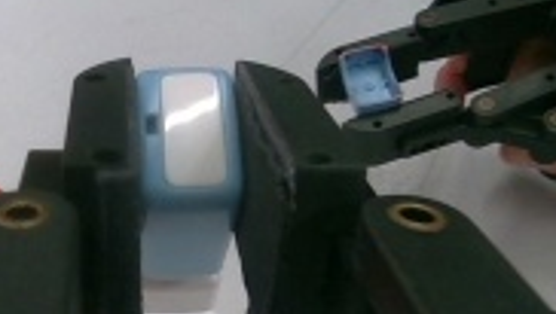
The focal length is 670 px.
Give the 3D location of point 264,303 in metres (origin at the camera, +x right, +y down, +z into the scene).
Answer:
(-0.002, 0.020, 0.092)

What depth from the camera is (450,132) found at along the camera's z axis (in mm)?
248

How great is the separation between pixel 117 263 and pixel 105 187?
1.0 cm

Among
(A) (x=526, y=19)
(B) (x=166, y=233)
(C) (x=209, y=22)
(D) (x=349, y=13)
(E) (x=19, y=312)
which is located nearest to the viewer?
(E) (x=19, y=312)

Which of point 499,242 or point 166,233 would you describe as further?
point 499,242

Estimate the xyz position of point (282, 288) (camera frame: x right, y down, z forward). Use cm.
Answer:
(0.0, 1.7, 8.9)

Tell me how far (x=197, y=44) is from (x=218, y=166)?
0.280 meters

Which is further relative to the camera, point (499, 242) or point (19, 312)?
point (499, 242)

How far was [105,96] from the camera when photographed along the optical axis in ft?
0.325

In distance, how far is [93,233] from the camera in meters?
0.081

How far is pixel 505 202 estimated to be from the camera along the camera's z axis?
1.155 ft

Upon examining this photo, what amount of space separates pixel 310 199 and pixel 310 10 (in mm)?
363

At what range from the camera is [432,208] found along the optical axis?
0.275 ft

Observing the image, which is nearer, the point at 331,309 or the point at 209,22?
the point at 331,309

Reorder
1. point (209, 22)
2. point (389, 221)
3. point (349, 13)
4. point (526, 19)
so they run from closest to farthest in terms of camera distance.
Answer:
point (389, 221), point (526, 19), point (209, 22), point (349, 13)

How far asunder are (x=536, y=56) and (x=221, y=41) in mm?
160

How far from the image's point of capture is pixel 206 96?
0.345 feet

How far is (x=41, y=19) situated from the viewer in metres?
0.343

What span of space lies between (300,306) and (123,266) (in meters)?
0.024

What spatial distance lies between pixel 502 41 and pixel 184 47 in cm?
16.0

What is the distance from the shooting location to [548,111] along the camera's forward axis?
244mm

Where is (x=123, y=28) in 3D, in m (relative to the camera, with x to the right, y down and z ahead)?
(-0.086, -0.071, 0.360)

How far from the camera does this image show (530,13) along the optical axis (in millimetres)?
273
